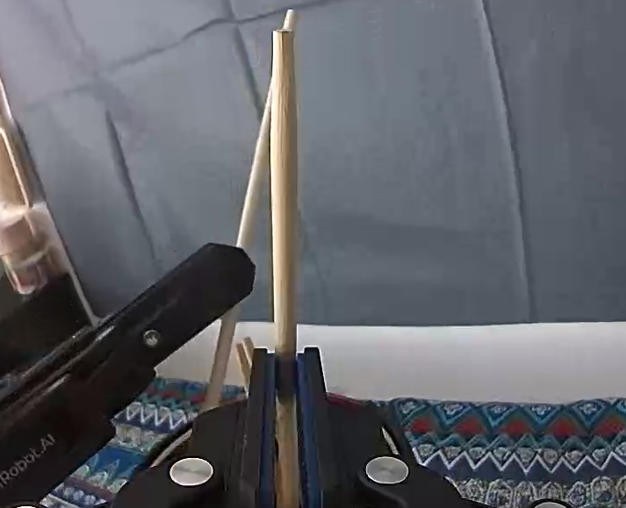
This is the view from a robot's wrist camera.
[INFO] depth of pixel x=140, y=38: 48 centimetres
[INFO] depth of pixel x=506, y=433: 36 centimetres
[INFO] depth of pixel x=415, y=157: 43 centimetres
[INFO] depth of pixel x=94, y=280: 69 centimetres
[INFO] depth of pixel x=370, y=354: 55 centimetres
